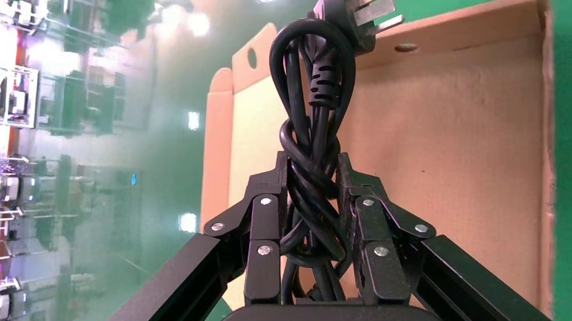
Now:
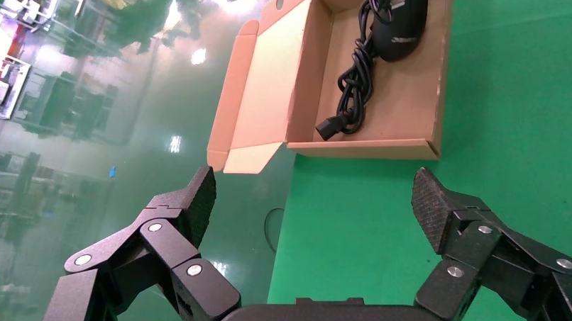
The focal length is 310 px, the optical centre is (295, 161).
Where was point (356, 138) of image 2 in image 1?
hidden
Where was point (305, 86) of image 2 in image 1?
hidden
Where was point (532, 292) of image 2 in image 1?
on the gripper
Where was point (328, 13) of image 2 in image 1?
hidden
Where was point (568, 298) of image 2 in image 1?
on the gripper
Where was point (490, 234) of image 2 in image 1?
on the gripper
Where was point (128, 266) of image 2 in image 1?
on the gripper
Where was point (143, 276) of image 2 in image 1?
on the gripper
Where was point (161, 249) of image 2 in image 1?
on the gripper
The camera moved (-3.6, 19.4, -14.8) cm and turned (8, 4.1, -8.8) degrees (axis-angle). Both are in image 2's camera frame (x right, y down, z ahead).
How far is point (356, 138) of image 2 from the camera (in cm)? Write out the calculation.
In image 1: hidden, so can't triangulate
Depth ≈ 41.5 cm
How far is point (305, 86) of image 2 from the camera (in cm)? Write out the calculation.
In image 1: hidden, so can't triangulate
Depth ≈ 45.1 cm
